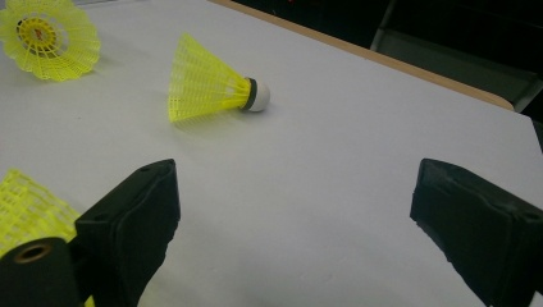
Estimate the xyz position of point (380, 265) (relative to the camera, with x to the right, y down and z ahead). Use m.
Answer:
(0.061, 0.062, 0.154)

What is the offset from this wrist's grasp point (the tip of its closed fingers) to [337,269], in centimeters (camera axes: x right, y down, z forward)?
(2.6, 5.5, 3.5)

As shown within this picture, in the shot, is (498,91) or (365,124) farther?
(498,91)

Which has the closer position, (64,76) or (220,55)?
(64,76)

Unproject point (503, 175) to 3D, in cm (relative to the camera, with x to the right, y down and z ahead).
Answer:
(19.9, 1.9, 23.5)

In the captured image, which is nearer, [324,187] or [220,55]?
[324,187]

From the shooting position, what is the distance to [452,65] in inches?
57.49

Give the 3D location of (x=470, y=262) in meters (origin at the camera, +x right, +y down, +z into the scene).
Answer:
(0.052, 0.028, 0.072)

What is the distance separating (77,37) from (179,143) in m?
0.143

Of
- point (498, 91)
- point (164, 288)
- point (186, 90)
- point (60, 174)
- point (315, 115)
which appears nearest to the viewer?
point (164, 288)

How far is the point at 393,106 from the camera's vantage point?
293mm

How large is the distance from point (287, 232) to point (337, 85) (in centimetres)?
20.2

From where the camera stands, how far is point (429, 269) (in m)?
0.156

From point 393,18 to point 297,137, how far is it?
5.060 feet

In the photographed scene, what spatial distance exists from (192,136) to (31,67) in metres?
0.143

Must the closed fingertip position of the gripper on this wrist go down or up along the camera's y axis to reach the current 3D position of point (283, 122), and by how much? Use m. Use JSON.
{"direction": "up", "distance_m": 0.033}

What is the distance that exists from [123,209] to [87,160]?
0.470ft

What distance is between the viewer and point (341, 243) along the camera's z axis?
0.160m

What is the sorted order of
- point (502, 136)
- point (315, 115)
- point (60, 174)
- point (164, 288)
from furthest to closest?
point (502, 136) → point (315, 115) → point (60, 174) → point (164, 288)

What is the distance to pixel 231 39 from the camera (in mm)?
355

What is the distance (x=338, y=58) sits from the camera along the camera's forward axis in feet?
1.200

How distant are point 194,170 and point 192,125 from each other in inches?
1.90

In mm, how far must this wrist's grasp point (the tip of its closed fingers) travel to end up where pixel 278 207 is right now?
65

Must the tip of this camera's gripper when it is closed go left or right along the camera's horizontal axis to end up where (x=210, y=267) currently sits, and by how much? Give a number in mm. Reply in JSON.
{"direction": "left", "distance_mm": 39}

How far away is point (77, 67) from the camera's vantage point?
242mm

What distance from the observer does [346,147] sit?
0.227 m

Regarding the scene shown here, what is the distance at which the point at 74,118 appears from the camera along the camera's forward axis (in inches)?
7.99
